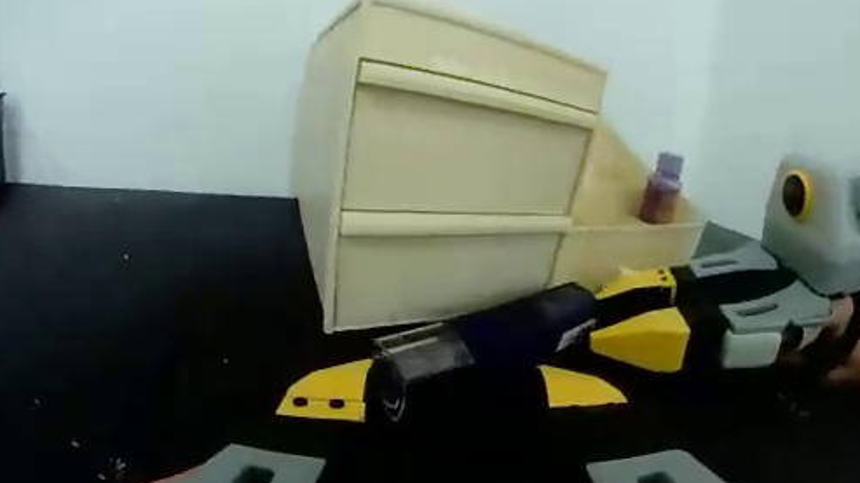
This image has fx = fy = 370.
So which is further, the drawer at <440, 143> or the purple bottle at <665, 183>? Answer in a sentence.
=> Of the pair the drawer at <440, 143> and the purple bottle at <665, 183>, the one farther out is the purple bottle.
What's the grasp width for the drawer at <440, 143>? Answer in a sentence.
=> The true width of the drawer at <440, 143> is 5.7 centimetres.
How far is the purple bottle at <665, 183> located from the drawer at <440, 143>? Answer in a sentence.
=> The estimated distance from the drawer at <440, 143> to the purple bottle at <665, 183> is 26.1 centimetres.
